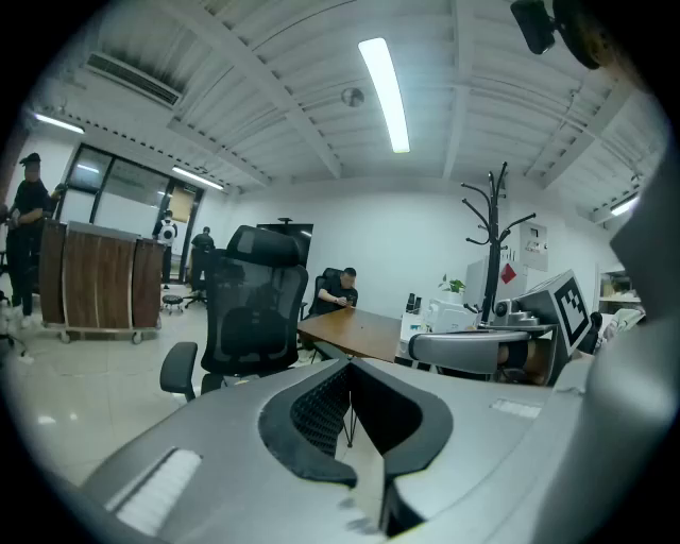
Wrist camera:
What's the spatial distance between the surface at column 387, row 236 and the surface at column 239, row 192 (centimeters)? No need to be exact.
about 412 centimeters
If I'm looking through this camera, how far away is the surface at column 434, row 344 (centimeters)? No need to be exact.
about 12 centimeters
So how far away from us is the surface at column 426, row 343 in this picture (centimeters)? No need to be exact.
about 13 centimeters
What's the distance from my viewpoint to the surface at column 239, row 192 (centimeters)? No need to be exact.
about 365 centimeters
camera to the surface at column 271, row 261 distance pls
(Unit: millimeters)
about 746 millimeters
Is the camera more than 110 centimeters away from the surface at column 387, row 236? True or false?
true
